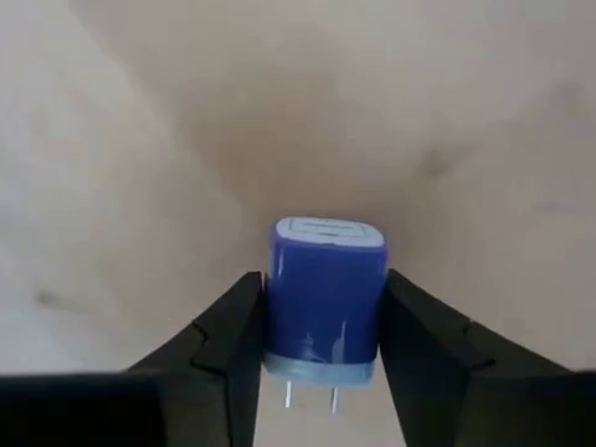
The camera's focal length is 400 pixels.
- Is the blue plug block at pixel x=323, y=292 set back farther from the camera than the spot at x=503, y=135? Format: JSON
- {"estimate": false}
